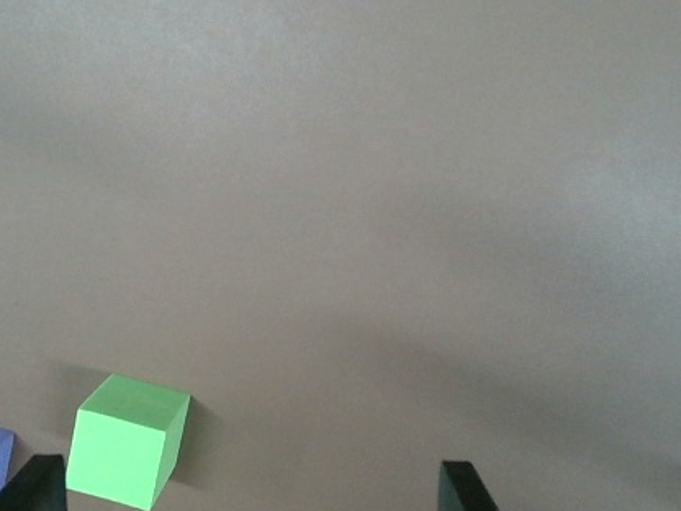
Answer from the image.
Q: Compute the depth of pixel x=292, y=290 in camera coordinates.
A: 43.9 centimeters
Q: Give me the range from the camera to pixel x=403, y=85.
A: 41.0 centimeters
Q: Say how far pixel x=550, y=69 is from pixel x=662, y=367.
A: 21.4 centimeters
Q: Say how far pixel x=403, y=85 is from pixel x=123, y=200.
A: 20.3 centimeters
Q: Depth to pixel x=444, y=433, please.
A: 45.8 centimeters
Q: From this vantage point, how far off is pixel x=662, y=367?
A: 44.5 centimeters
